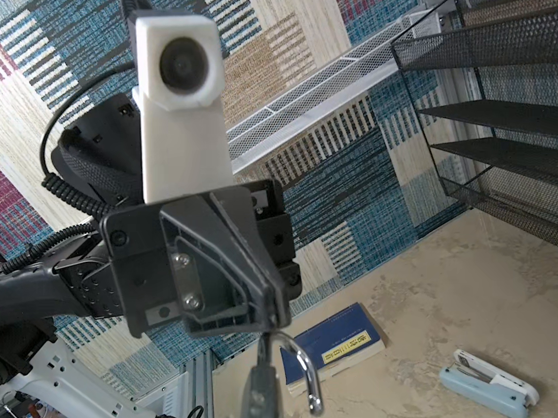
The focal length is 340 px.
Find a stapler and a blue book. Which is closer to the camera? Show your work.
Stapler: at (470, 376), depth: about 45.1 cm
Blue book: at (341, 340), depth: about 63.8 cm
Compare the depths: 45.1 < 63.8
Closer: stapler
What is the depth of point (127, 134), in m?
0.23
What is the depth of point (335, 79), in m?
0.59
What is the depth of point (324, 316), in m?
0.73
